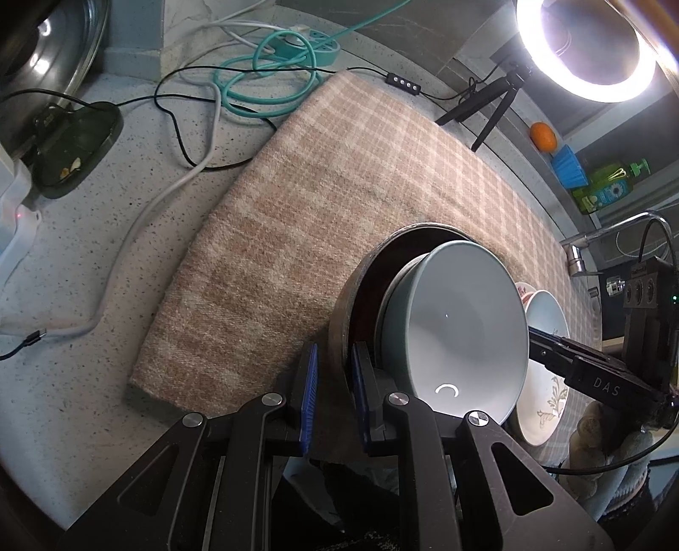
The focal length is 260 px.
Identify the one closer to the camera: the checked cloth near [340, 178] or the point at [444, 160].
The checked cloth near [340, 178]

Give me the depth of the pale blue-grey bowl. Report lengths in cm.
13.8cm

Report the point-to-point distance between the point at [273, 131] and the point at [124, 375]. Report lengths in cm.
27.5cm

